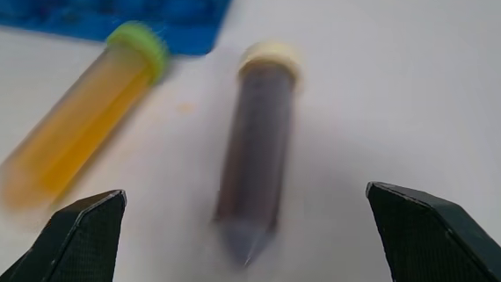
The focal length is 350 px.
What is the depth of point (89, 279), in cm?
7.2
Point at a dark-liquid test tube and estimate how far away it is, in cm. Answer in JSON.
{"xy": [246, 218], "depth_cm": 14.2}
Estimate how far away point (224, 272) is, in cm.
15.0
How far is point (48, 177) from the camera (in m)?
0.159
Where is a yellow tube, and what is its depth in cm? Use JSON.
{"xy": [40, 169], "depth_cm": 16.0}
